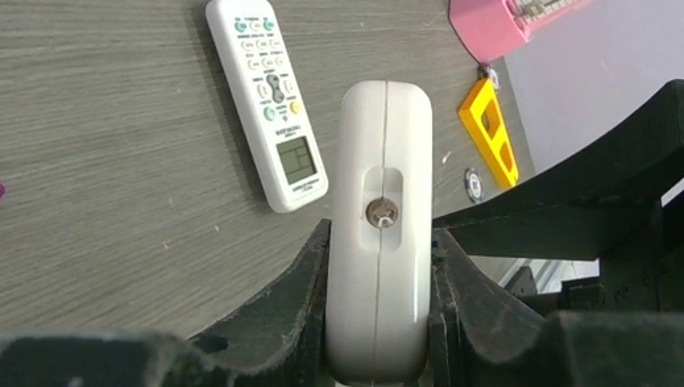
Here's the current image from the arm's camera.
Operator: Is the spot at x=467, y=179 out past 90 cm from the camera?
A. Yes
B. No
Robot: B. No
